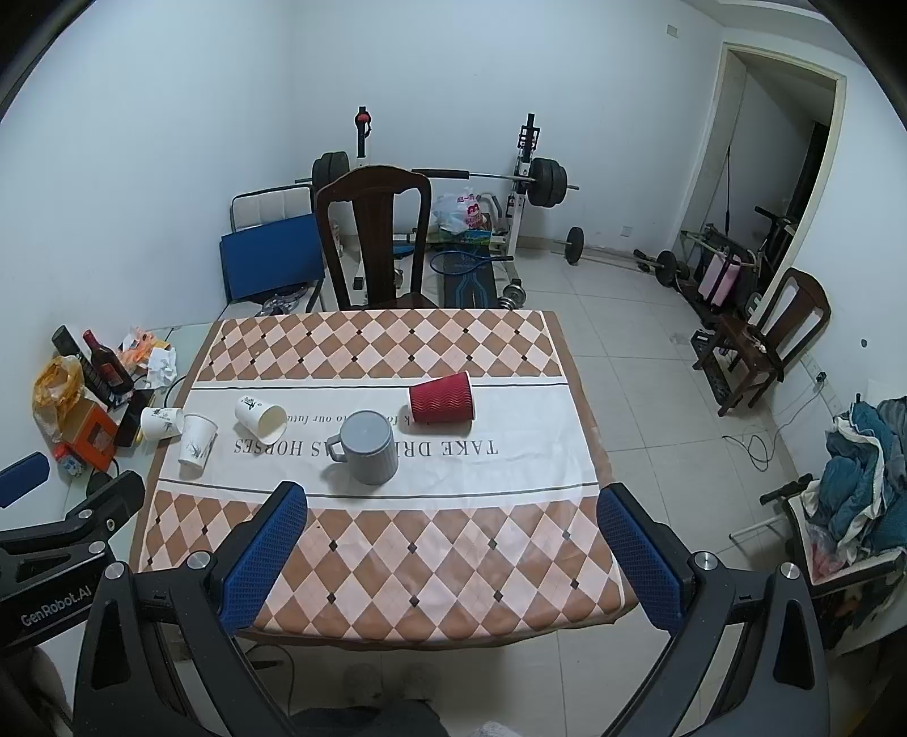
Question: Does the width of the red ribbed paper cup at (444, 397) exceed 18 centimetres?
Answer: no

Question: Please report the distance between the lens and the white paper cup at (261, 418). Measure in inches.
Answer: roughly 21.0 inches

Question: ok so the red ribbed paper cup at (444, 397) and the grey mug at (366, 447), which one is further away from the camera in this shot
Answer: the red ribbed paper cup

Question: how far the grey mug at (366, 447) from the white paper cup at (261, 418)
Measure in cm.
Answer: roughly 21.7 centimetres

